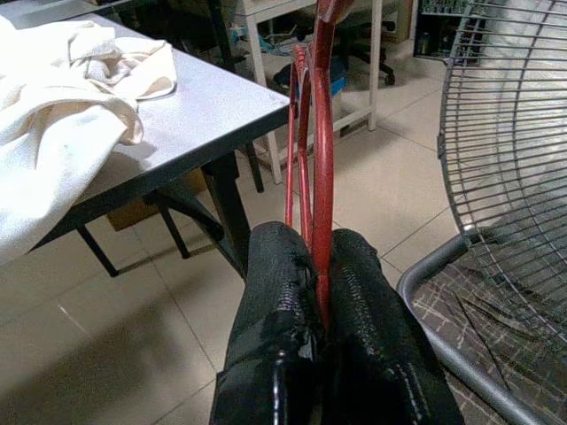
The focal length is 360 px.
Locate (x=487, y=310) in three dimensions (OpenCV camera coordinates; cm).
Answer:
(25.6, 12.7, 45.0)

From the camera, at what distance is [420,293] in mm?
481

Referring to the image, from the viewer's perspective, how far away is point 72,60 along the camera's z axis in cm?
33.5

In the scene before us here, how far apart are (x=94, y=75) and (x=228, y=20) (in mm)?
800

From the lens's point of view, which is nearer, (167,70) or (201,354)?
(167,70)

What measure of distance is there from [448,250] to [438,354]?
155 mm

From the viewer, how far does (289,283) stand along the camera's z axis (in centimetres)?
6.4

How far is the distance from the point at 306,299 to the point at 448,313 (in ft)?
1.509

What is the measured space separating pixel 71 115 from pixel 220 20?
87.3 cm

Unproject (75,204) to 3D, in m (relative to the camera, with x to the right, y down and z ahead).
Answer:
(-0.137, -0.003, 0.237)

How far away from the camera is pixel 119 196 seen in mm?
255

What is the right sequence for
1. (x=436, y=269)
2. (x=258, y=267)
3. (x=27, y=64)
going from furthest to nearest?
1. (x=436, y=269)
2. (x=27, y=64)
3. (x=258, y=267)

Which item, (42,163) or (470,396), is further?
(470,396)

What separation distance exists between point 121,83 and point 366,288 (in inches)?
14.60

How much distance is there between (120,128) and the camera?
22.6 centimetres

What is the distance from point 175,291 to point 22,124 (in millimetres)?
871

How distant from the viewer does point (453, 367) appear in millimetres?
400

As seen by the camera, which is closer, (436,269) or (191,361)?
(436,269)

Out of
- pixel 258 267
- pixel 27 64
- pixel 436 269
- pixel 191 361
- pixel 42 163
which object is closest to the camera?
pixel 258 267

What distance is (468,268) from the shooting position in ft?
1.635

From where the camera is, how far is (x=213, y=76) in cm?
37.5

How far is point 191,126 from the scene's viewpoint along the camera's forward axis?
0.301 meters

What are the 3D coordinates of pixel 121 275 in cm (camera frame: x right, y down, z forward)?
(-49.2, 20.3, 109.9)
